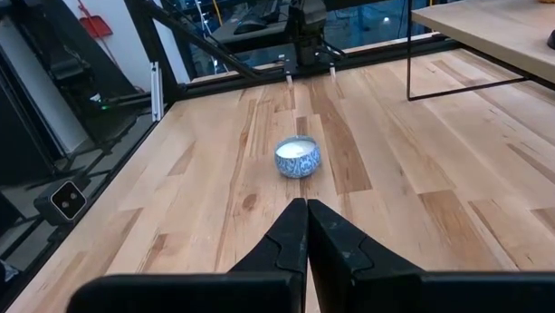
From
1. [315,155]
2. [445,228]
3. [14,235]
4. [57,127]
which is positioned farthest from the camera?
[57,127]

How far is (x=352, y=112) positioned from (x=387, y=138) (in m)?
0.112

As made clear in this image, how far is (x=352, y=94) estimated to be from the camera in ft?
1.936

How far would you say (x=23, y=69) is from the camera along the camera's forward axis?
8.051 feet

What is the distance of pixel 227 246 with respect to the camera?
323 millimetres

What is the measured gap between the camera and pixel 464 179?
1.090ft

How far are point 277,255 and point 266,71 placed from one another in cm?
75.2

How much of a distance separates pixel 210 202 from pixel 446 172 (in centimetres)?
29.9

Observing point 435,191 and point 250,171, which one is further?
point 250,171

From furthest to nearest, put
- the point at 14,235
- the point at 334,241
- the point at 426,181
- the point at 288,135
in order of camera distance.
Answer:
1. the point at 14,235
2. the point at 288,135
3. the point at 426,181
4. the point at 334,241

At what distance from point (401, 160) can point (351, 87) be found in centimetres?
28.0

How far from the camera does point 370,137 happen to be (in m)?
0.447

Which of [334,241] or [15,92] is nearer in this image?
[334,241]

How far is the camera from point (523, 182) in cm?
30.8

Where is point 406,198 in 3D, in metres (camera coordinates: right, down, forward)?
(0.146, 0.047, 0.327)

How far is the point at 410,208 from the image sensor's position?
31.3cm

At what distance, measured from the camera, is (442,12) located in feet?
1.336

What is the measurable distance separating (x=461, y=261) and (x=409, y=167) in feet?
0.468

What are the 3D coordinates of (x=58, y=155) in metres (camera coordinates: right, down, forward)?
(-1.916, -0.007, 2.580)

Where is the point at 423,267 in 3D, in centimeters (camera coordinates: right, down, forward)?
(12.8, 9.7, 25.4)

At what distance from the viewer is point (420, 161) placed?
0.373 m

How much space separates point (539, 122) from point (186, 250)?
487 millimetres
